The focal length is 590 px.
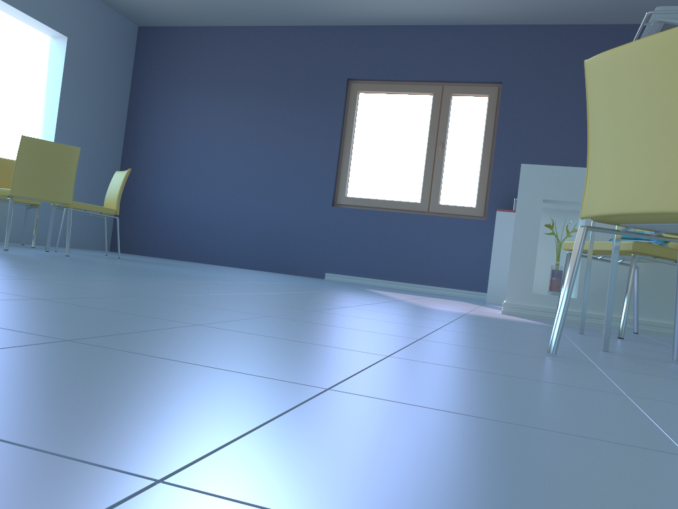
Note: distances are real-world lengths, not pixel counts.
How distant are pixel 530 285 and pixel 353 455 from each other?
277 centimetres

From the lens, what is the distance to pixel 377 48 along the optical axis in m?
5.67

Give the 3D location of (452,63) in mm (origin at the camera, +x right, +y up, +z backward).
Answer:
(1054, 1768, -5452)

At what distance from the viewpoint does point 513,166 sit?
5.25 m

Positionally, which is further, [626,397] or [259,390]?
[626,397]

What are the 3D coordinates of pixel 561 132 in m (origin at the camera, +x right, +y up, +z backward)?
(1.95, 1.06, -5.15)

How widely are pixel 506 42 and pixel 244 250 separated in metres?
3.18

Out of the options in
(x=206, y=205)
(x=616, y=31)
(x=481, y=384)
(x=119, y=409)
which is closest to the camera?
(x=119, y=409)

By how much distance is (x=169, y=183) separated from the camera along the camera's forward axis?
246 inches

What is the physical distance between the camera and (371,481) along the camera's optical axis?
421 millimetres

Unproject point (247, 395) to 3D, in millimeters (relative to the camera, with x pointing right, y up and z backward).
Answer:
(-98, -152, -634)

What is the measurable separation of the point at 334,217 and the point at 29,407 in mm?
5239

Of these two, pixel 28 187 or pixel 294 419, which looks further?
pixel 28 187

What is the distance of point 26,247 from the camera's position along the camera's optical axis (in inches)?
176

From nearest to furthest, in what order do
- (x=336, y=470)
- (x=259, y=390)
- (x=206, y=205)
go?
1. (x=336, y=470)
2. (x=259, y=390)
3. (x=206, y=205)

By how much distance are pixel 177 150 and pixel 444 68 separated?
289 cm

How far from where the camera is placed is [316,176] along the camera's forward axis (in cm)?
579

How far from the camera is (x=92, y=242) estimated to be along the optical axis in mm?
6161

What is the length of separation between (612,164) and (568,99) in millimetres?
4229

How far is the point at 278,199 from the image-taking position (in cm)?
589

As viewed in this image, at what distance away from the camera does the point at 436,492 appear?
415 mm

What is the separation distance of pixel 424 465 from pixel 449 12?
17.6 feet

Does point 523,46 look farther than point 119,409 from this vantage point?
Yes
